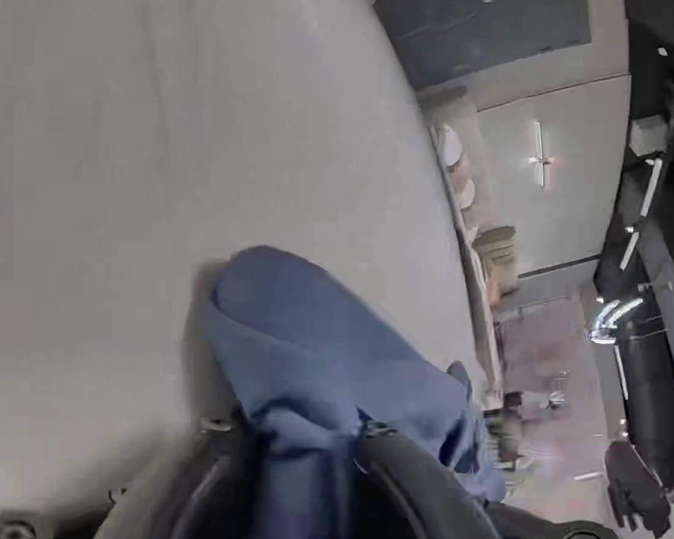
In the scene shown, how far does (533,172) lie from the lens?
3.659m

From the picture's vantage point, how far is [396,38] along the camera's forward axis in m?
2.512

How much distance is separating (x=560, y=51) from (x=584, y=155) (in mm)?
1451

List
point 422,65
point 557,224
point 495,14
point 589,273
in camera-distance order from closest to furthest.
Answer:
point 495,14 < point 422,65 < point 557,224 < point 589,273

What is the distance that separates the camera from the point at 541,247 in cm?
489.5

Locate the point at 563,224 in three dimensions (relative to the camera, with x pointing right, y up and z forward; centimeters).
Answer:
(335.1, 63.0, 446.0)

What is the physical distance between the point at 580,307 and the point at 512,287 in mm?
1856

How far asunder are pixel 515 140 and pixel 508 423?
5996 mm

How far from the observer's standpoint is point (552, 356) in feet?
20.721

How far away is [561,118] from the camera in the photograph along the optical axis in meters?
3.007

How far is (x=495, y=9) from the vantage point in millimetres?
2180

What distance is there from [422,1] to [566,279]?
18.330 feet

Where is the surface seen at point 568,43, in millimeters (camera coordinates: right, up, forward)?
(2163, 2018, 2300)

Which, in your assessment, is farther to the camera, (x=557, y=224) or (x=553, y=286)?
(x=553, y=286)

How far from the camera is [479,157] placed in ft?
10.939

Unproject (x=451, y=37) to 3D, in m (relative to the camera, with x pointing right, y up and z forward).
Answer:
(1.014, 1.959, 2.464)

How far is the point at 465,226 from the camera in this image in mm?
3638

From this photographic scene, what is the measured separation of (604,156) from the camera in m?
3.338

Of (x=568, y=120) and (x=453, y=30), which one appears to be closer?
(x=453, y=30)

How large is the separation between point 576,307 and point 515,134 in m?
4.552

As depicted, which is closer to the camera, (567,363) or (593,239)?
(593,239)

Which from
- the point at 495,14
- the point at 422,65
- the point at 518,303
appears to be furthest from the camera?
the point at 518,303

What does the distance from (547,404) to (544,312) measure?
1.925m
